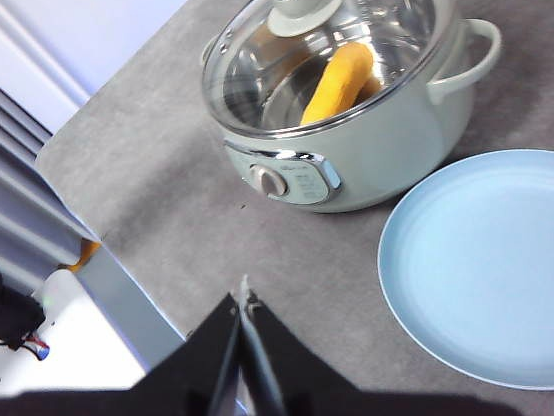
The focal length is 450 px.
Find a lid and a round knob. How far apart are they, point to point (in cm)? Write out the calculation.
Lid: pixel (266, 62), depth ≈ 49.4 cm
Round knob: pixel (266, 179), depth ≈ 40.9 cm
Offset across the image ≈ 13.5 cm
Depth offset = 49.4 - 40.9 = 8.5 cm
Total distance = sqrt(offset across the image^2 + depth offset^2) = sqrt(13.5^2 + 8.5^2) = 16.0 cm
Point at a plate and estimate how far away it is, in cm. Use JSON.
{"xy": [466, 247], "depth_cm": 38.0}
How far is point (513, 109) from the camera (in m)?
0.435
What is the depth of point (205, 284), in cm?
49.3
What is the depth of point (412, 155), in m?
0.384
